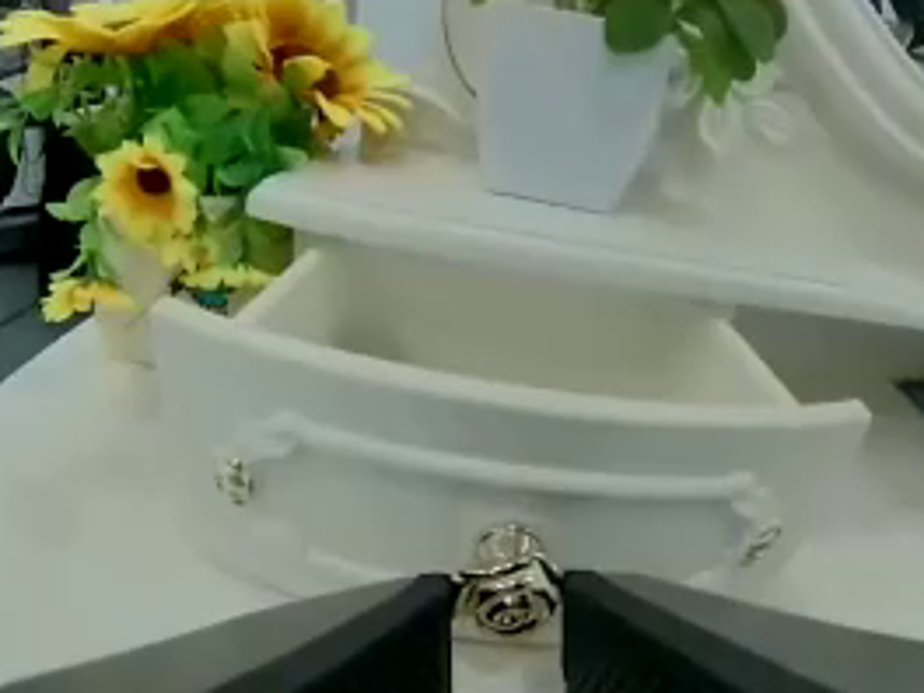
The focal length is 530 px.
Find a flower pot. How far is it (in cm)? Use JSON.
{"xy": [572, 106], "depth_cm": 17.8}
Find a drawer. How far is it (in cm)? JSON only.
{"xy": [435, 463], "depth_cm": 10.6}
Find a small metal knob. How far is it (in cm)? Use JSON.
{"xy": [509, 589], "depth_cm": 10.7}
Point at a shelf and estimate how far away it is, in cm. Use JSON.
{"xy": [785, 264], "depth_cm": 19.0}
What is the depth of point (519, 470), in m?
0.106
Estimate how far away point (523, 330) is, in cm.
18.8
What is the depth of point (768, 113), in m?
0.265
